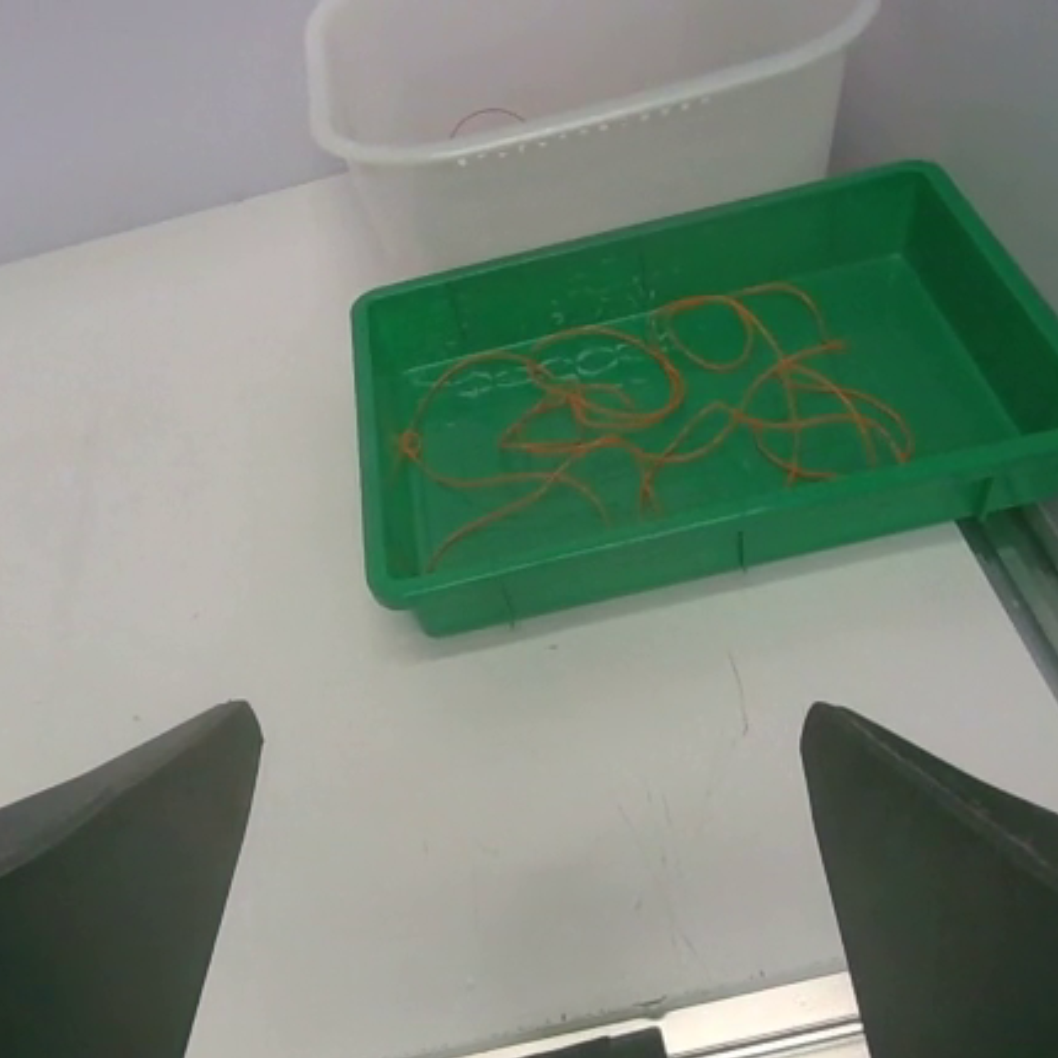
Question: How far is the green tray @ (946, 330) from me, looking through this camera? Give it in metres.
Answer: Close to 0.584m.

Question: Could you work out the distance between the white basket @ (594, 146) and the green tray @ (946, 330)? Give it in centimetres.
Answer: I get 24.1cm.

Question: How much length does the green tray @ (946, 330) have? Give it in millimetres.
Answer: around 374mm

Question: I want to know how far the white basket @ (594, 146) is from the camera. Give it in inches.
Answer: Roughly 21.3in from the viewpoint.

